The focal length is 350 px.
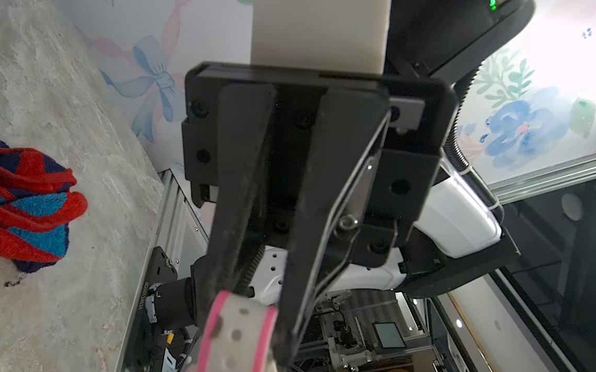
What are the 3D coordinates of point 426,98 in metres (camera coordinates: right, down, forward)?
(0.041, -0.027, 0.137)

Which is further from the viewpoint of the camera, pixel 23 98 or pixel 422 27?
pixel 23 98

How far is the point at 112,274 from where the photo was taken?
38.7cm

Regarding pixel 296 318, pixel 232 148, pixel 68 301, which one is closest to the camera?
pixel 296 318

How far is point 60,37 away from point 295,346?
518 mm

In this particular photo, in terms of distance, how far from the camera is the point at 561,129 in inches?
29.81

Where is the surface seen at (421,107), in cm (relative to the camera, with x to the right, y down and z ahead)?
(4.0, -2.4, 13.6)

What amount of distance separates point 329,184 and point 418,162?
0.054 meters

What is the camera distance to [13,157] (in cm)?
24.0

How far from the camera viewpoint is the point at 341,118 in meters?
0.114

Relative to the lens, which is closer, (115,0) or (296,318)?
(296,318)

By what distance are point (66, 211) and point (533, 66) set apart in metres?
0.723

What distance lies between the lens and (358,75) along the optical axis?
133mm

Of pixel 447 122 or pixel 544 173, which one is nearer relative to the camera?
pixel 447 122

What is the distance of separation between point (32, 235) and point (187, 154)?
0.190m

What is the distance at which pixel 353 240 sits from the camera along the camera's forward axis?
0.147 meters

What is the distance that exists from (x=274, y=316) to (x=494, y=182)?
0.807 m

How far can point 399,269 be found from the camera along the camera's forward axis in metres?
0.442

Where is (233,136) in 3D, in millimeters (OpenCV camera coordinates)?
(-21, -14, 111)

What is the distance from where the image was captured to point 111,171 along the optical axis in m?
0.455

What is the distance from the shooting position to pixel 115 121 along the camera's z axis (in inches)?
20.08

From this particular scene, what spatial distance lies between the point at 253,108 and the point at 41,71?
1.287ft

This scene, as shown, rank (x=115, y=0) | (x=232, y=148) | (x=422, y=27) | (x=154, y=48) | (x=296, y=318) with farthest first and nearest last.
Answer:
(x=154, y=48) → (x=115, y=0) → (x=422, y=27) → (x=232, y=148) → (x=296, y=318)
